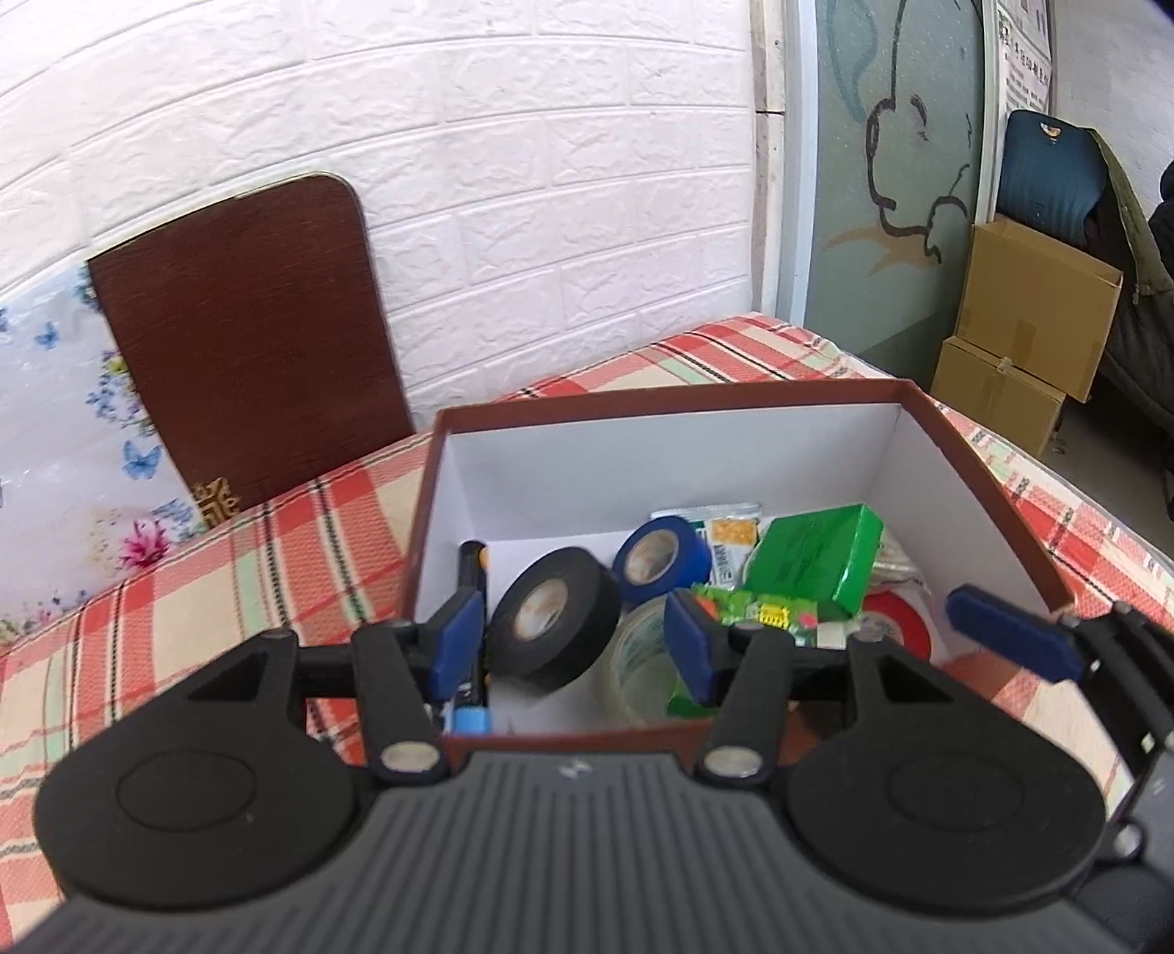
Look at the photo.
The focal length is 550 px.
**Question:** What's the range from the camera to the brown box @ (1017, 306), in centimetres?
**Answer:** 80.2 cm

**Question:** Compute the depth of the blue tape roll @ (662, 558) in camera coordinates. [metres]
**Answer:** 0.288 m

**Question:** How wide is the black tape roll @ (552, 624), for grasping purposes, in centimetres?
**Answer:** 6.9 cm

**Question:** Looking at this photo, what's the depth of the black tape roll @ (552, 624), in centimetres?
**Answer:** 24.4 cm

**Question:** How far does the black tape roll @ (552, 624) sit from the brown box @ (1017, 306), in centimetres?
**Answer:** 115.3 cm

